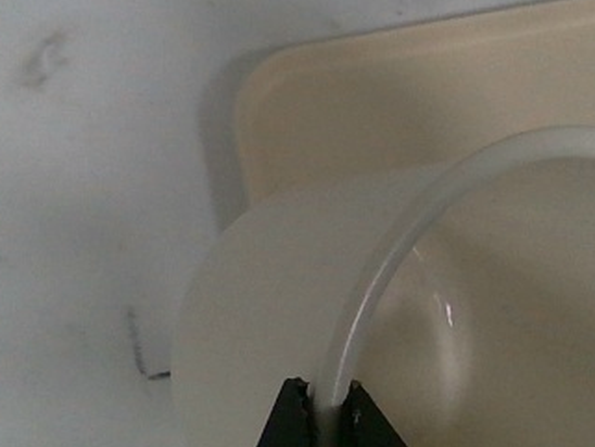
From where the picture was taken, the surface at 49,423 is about 28.1 centimetres away.
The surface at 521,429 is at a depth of 17.0 centimetres.
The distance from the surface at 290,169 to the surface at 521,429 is 17.1 centimetres.
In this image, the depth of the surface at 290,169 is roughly 31.7 centimetres.
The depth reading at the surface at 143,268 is 30.3 centimetres.
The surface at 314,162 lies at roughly 31.9 centimetres from the camera.
